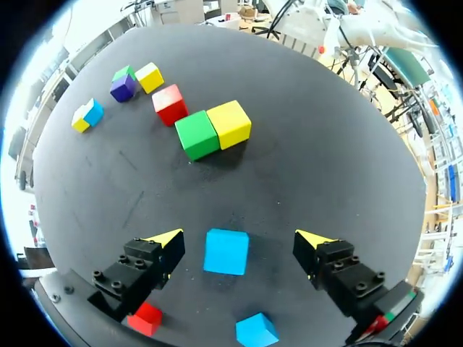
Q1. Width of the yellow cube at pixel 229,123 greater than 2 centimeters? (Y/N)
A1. Y.

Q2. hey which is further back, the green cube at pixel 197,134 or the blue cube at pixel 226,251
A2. green cube

